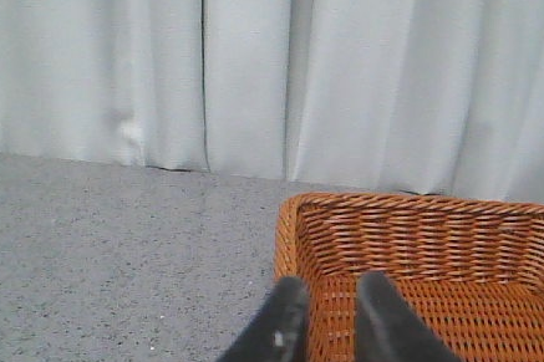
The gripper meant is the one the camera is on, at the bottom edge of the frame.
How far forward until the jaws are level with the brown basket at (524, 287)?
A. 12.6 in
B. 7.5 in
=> A. 12.6 in
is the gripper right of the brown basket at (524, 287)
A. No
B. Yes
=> A. No
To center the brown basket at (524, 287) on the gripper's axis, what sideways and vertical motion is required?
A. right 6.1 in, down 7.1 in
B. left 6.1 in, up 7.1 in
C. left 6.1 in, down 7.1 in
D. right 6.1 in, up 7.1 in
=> A. right 6.1 in, down 7.1 in
